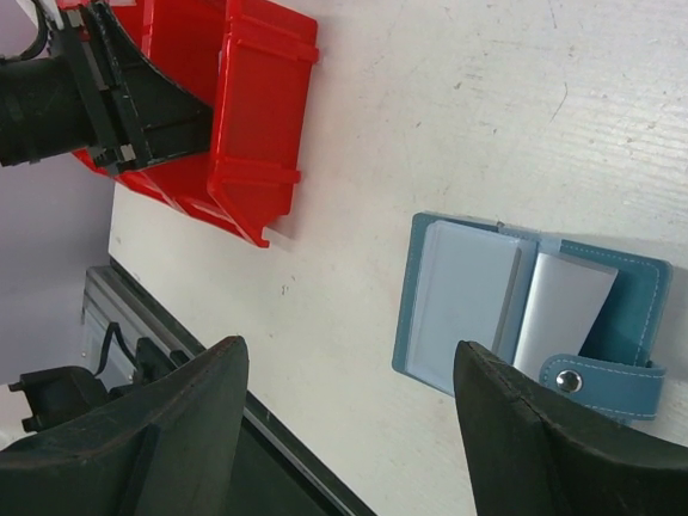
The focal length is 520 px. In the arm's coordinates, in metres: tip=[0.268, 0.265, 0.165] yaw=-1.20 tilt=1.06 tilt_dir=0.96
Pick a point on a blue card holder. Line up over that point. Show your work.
Blue card holder: pixel (614, 369)
Where the gripper would land: (552, 311)
Error right in the image ≈ 0.037 m
Error up in the image ≈ -0.018 m
Image right, in the arm's axes = (cos(yaw), sin(yaw)) = (cos(-1.20), sin(-1.20)) = (0.362, -0.932)
Image up, in the arm's axes = (-sin(yaw), cos(yaw)) = (0.932, 0.362)
Move = error right * image right + error up * image up = 0.037 * (0.362, -0.932) + (-0.018) * (0.932, 0.362) = (-0.003, -0.041) m
New position = tip + move = (0.268, 0.265) + (-0.003, -0.041) = (0.265, 0.224) m
Length of the move = sqrt((-0.003)^2 + (-0.041)^2) = 0.041 m
Already lined up (within 0.02 m)? 0.041 >= 0.02, so no
